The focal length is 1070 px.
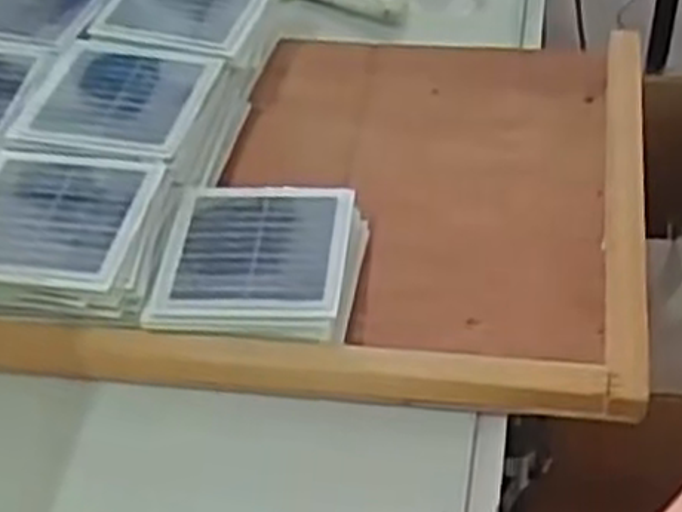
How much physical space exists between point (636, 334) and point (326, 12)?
37.2 centimetres

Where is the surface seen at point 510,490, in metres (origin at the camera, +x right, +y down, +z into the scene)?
(0.080, 0.111, 0.499)

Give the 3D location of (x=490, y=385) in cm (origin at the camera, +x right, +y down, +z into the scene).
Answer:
(7.2, 6.2, 51.0)

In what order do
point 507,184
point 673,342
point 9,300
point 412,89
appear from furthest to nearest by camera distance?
point 673,342, point 412,89, point 507,184, point 9,300

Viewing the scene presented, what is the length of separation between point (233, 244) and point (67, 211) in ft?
0.28

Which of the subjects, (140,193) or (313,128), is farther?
(313,128)

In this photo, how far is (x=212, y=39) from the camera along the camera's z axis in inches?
27.28

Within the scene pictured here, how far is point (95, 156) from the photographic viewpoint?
605 millimetres

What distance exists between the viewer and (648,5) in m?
1.51

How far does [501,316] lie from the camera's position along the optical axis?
556 mm

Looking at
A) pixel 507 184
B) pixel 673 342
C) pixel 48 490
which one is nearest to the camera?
pixel 48 490

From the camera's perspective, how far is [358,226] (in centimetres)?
59.8

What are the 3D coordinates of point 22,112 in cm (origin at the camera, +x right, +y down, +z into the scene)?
(-18.0, -8.1, 63.6)

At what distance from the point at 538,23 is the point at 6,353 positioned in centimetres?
45.4

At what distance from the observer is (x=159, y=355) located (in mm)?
549

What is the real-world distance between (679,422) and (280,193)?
37.5cm

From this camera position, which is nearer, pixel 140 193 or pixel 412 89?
pixel 140 193

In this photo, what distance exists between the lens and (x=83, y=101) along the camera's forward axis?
639mm

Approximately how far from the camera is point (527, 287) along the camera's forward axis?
1.886 ft

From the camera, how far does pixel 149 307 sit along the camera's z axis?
21.60 inches

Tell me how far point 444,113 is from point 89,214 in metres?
0.23

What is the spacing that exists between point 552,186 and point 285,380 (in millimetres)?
206

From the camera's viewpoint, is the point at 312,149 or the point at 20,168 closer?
the point at 20,168
